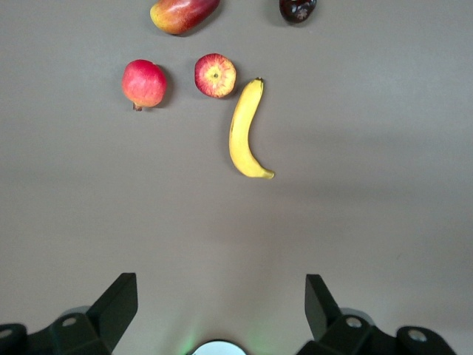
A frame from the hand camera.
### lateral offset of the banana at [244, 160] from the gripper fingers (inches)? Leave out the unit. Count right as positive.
0.8

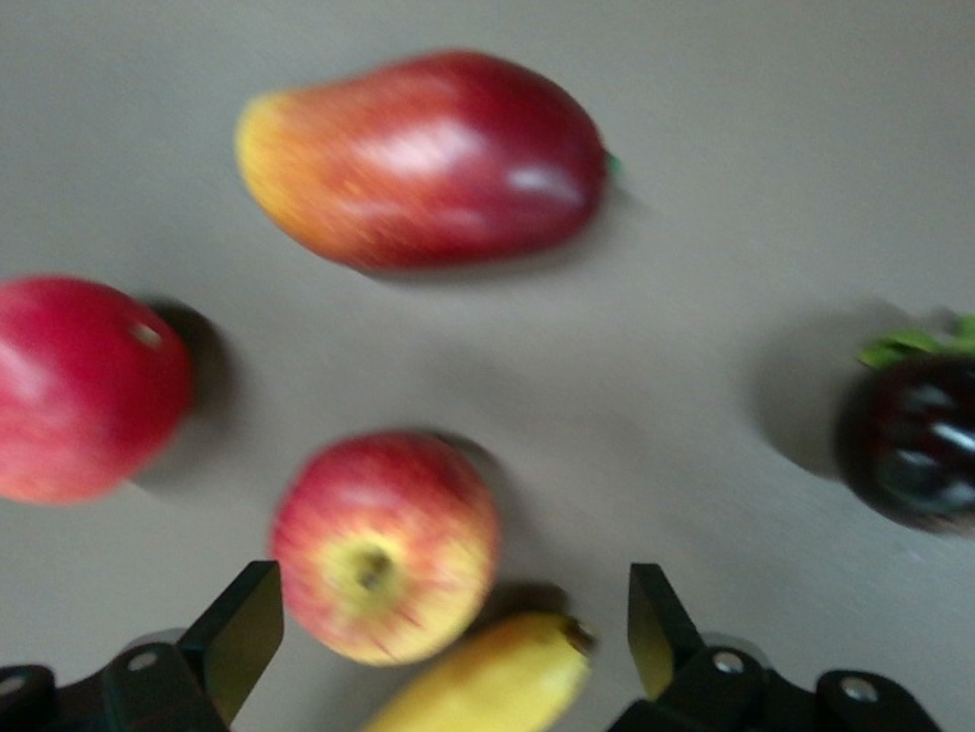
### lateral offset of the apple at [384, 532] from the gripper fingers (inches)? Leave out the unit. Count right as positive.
-0.8

